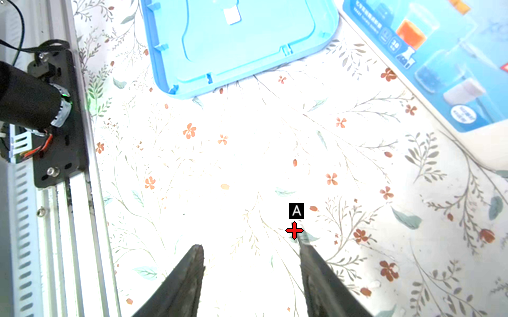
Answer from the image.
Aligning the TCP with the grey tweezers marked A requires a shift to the right.
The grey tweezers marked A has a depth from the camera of 182 mm.
